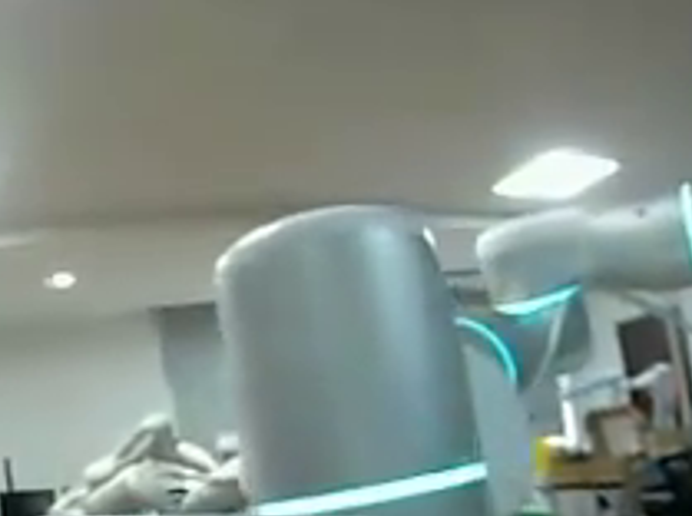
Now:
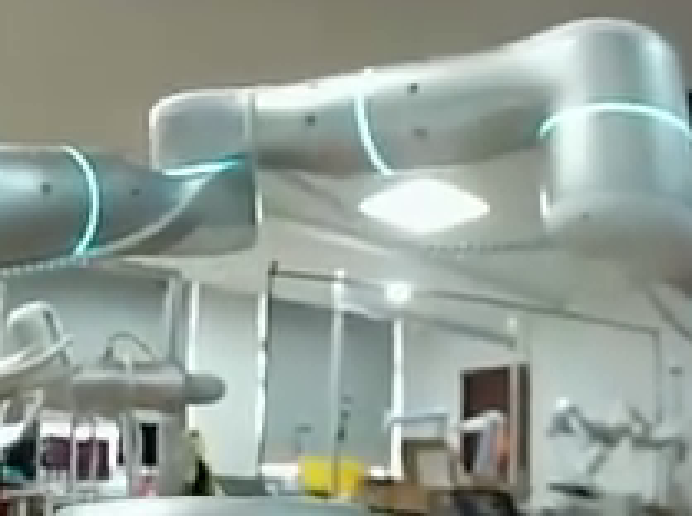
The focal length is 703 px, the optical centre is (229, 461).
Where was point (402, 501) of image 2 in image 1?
[598, 473]
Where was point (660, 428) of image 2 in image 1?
out of view
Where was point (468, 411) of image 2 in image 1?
[632, 367]
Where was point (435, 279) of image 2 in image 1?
hidden
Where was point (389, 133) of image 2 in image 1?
out of view
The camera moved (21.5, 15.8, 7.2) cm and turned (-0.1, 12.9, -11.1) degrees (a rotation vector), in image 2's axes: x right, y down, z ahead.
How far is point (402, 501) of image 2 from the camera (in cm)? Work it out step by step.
In image 1: (598, 473)
Lens distortion: too large to triangulate
Estimated depth ~ 414.9 cm
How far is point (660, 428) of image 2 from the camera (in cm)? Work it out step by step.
In image 1: out of view, so can't triangulate
Estimated depth ~ 294.0 cm
